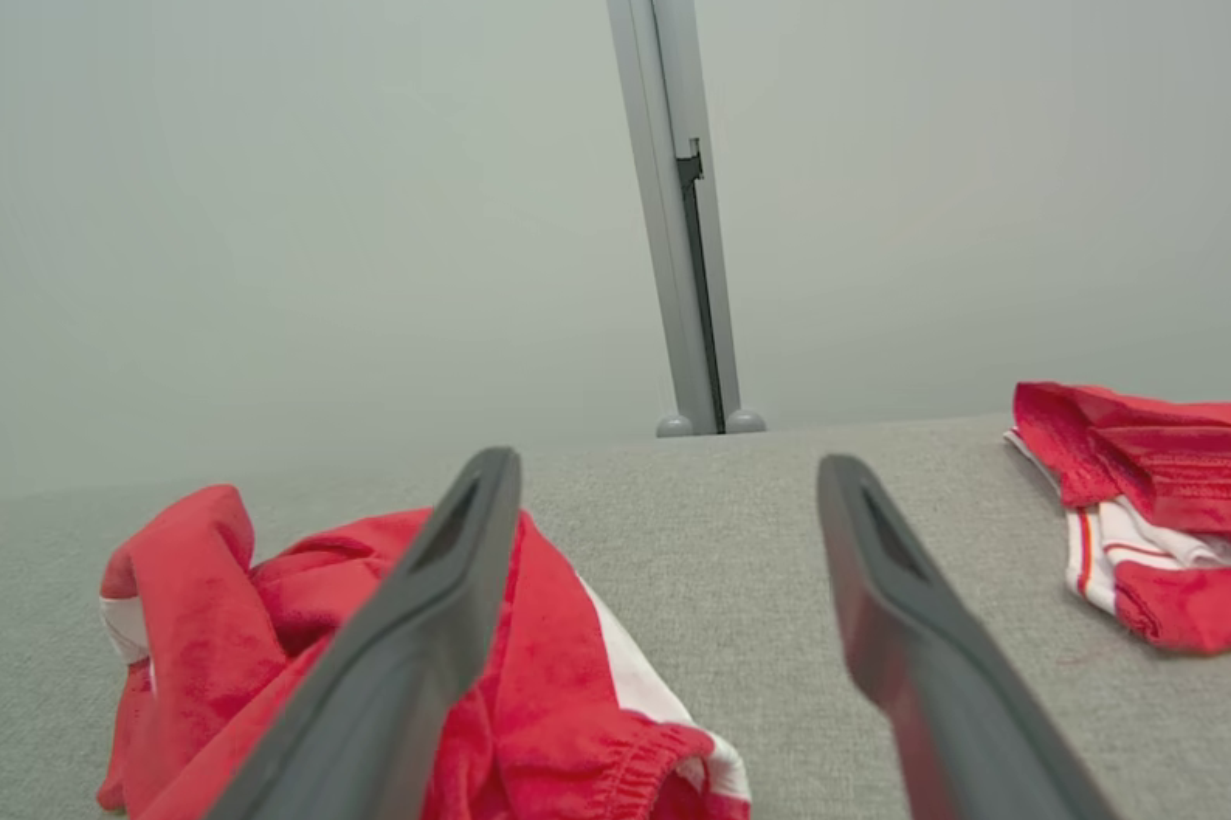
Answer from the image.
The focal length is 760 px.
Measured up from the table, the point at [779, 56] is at 18.0 cm.
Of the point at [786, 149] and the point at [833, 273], the point at [833, 273] is lower.
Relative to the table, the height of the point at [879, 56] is 17.0 cm.
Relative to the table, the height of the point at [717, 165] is 10.4 cm.
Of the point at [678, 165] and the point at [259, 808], the point at [259, 808] is higher.
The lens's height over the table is 19.9 cm.
